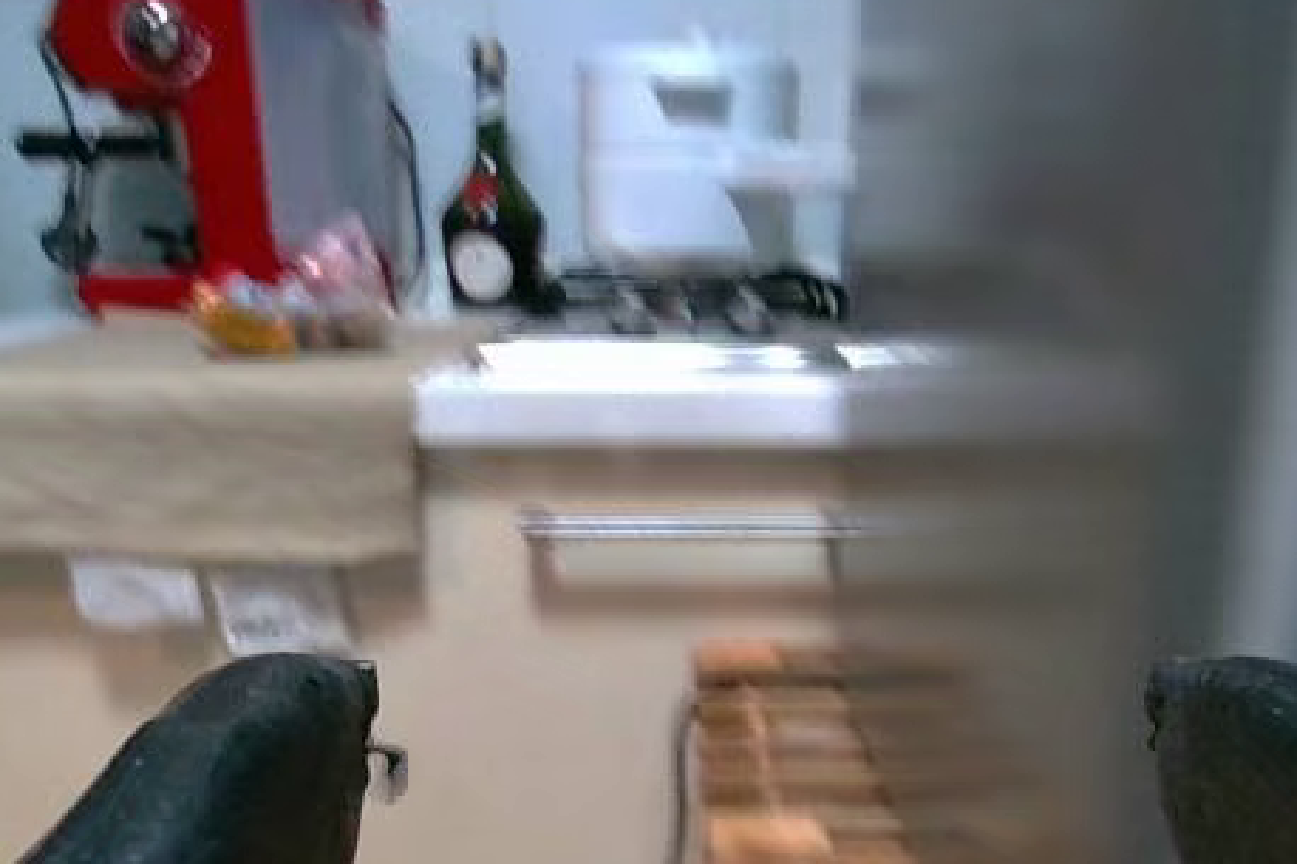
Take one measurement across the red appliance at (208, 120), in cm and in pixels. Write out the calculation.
Physical size ≈ 32.8 cm
Opposite edges: (18, 146), (388, 96)
Size in pixels = √((388 - 18)² + (146 - 96)²) = 373 px
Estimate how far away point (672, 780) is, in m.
0.733
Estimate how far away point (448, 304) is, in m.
1.128
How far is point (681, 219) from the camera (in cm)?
90.2
